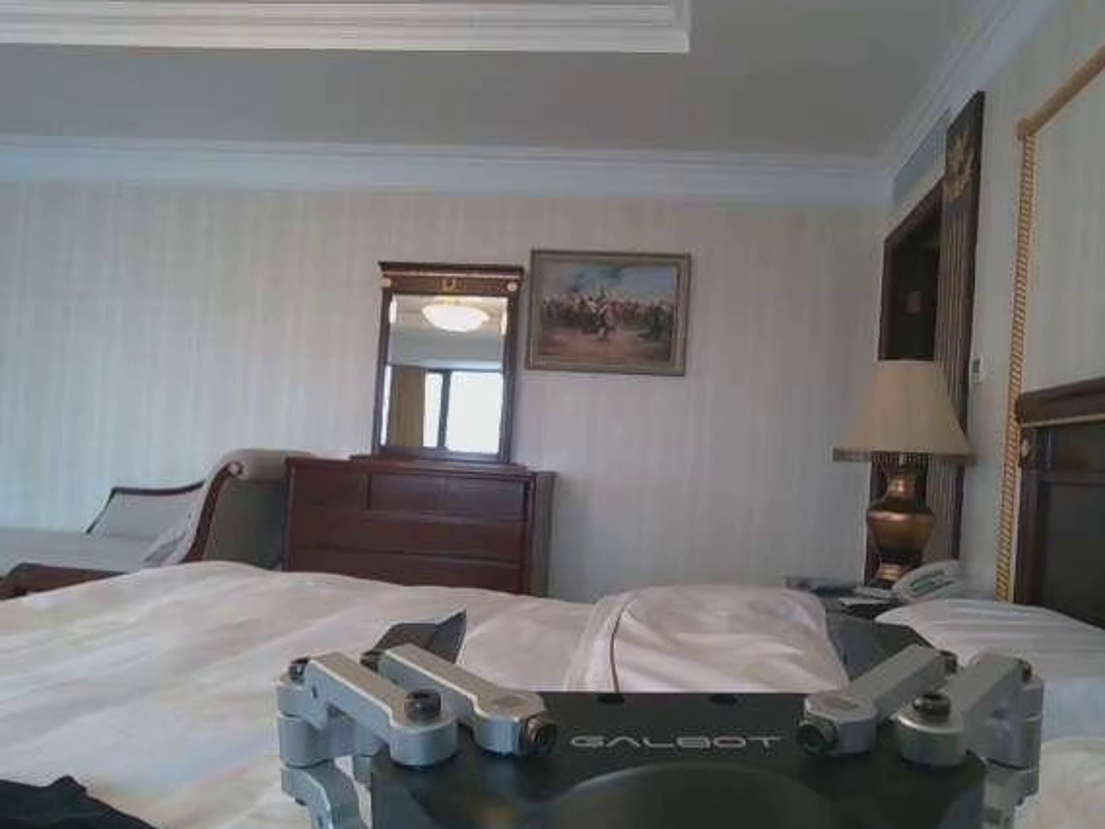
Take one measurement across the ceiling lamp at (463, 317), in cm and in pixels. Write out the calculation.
True size ≈ 31.2 cm
Opposite edges: (426, 317), (488, 317)
Size in pixels = 488 - 426 = 62 px
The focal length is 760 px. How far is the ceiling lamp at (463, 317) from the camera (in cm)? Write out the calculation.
Depth = focal length × true size / size in pixels = 760 × 31.2 / 62 = 382.5 cm
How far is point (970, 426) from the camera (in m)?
2.40
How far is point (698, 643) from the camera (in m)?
1.09
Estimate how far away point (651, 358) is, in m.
3.70
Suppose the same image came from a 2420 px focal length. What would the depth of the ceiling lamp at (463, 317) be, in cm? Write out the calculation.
Depth = focal length × true size / size in pixels = 2420 × 31.2 / 62 = 1217.8 cm
